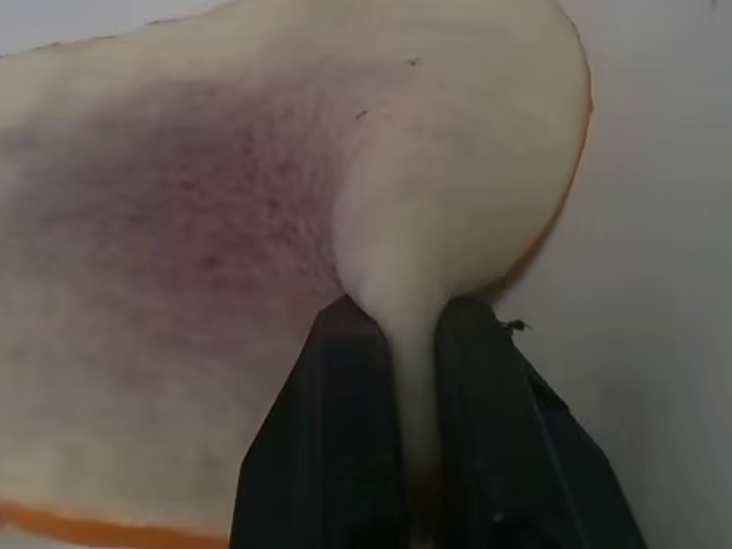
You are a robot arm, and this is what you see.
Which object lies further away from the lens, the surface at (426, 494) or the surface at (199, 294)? Looks like the surface at (199, 294).
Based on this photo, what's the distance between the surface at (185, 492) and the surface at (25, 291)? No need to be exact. It comes to 48 mm.
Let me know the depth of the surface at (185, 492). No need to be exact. Around 87 mm.
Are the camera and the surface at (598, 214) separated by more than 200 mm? No.
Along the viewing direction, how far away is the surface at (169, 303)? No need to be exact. 104 mm, roughly.
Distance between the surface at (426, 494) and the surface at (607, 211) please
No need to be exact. ~53 mm
